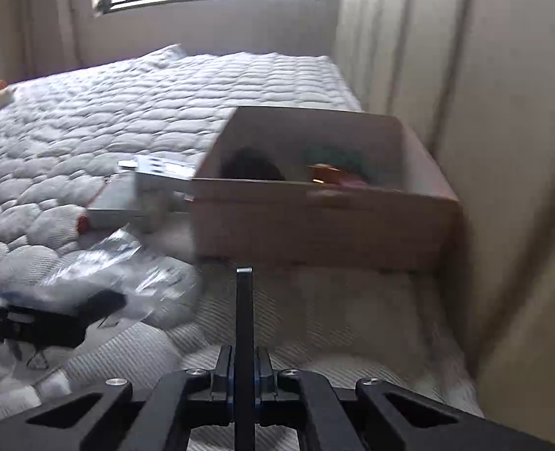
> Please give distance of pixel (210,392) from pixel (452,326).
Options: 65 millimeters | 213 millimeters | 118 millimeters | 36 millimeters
213 millimeters
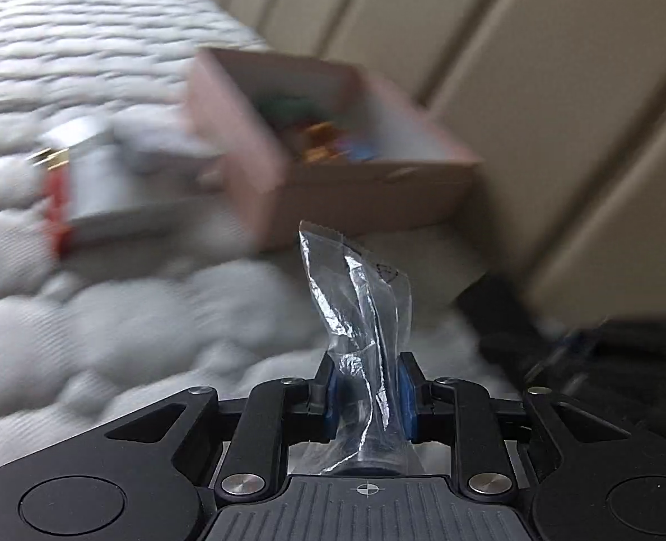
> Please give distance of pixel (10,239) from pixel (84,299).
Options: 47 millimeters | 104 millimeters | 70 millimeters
70 millimeters
